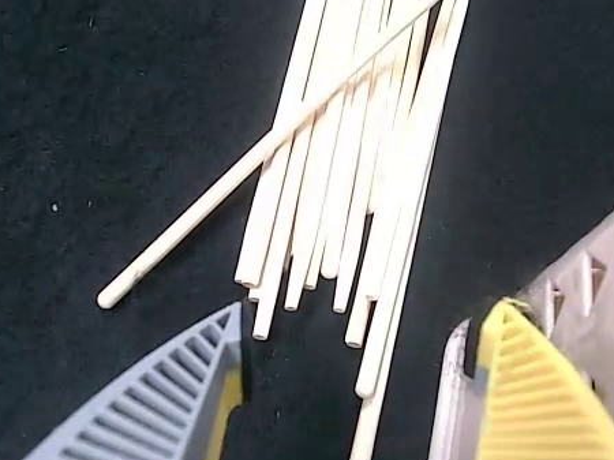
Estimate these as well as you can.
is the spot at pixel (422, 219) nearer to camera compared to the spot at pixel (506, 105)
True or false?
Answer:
true
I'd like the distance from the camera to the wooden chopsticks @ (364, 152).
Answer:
0.222 m
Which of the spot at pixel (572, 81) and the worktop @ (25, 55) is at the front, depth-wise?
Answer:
the worktop @ (25, 55)
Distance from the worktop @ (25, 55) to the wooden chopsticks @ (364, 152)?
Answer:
0.132 m
